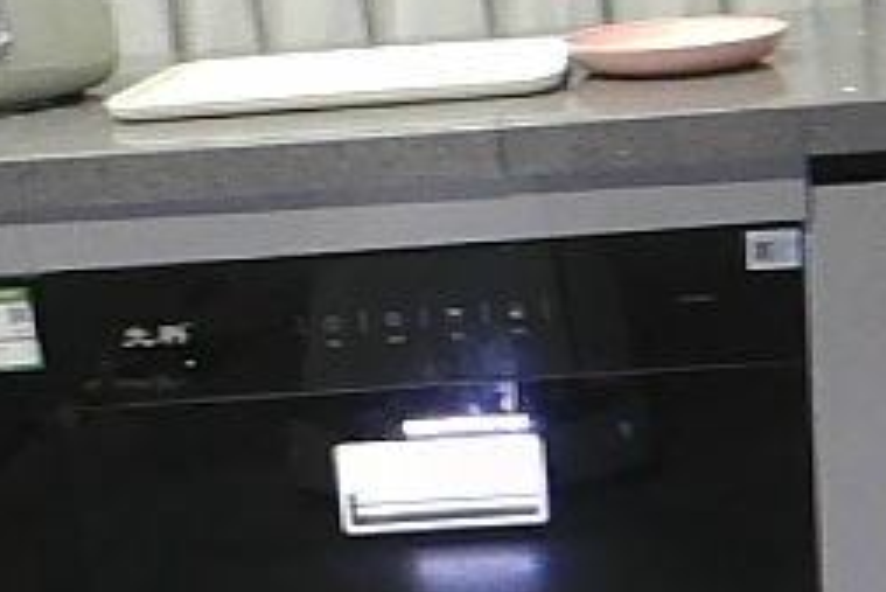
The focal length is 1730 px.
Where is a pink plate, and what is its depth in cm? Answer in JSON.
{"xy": [695, 43], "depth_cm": 140.9}
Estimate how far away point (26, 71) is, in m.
1.48
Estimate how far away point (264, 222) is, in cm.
130.3
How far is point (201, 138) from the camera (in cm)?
131.1
